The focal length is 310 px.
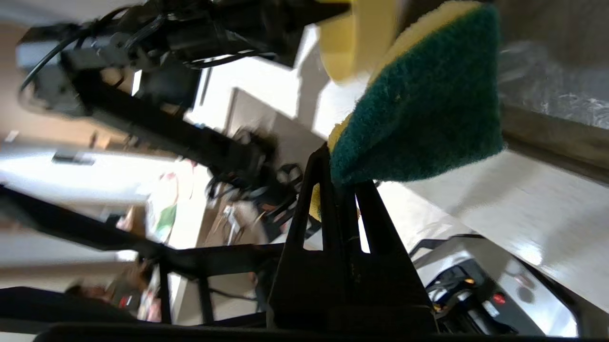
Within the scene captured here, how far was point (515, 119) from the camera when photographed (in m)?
0.511

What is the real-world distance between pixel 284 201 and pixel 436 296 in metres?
0.709

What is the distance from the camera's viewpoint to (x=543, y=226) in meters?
0.304

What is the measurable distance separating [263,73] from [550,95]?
70.6cm

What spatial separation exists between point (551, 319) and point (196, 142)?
37.07 inches

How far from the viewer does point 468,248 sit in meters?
0.962

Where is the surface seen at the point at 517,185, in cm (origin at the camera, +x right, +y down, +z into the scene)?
(22.8, 1.3, 32.5)

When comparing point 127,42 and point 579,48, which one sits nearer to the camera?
point 127,42

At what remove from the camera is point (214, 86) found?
130.0 centimetres

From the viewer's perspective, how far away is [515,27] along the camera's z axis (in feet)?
1.742

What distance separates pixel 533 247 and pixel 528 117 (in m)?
0.285

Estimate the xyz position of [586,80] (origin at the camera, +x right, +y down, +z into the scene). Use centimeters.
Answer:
(41.1, -13.5, 44.1)

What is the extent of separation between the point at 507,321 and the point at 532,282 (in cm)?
13.9

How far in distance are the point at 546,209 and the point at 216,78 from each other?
1.244 m

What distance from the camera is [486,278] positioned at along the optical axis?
2.987ft

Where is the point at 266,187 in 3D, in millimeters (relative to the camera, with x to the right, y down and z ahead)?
(-83, 31, 646)

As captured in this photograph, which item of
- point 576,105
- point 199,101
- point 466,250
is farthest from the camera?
point 199,101

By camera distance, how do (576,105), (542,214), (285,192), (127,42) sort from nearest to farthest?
1. (542,214)
2. (127,42)
3. (576,105)
4. (285,192)

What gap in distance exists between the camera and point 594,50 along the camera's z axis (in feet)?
1.438

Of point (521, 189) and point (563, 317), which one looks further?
point (563, 317)

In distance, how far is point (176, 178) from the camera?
5.356ft

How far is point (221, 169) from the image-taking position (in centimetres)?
58.9
